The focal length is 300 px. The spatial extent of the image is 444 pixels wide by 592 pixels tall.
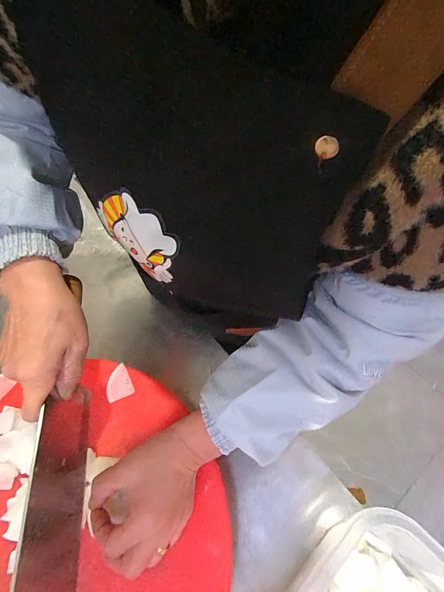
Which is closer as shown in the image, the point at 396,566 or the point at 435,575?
the point at 435,575

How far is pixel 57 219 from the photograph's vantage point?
0.936 ft

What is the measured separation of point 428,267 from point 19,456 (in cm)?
43.1

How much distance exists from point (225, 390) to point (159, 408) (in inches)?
5.39

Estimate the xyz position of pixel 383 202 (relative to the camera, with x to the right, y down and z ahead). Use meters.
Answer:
(0.084, -0.049, 0.157)

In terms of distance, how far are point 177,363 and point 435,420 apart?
3.687ft

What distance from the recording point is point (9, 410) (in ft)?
1.233

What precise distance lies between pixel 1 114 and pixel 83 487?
14.35 inches

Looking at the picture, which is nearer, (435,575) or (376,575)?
(435,575)

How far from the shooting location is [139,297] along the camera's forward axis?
1.689 feet

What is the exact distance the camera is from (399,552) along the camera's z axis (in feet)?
0.988

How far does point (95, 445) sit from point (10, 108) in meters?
0.359

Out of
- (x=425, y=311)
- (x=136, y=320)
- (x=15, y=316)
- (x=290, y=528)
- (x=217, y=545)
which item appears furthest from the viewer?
(x=136, y=320)

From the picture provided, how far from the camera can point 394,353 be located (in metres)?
0.253

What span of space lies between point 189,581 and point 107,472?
135 mm

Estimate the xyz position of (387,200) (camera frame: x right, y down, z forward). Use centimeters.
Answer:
(8.5, -4.9, 15.5)

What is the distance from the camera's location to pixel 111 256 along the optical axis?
56.7cm

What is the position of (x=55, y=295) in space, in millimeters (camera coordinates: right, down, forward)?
(-148, 0, 268)

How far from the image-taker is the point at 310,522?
350 mm

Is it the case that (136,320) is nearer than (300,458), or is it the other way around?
(300,458)

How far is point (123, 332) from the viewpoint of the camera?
1.563 feet

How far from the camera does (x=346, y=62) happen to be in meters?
0.136

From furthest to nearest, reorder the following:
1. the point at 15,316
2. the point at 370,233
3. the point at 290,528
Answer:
the point at 290,528
the point at 15,316
the point at 370,233
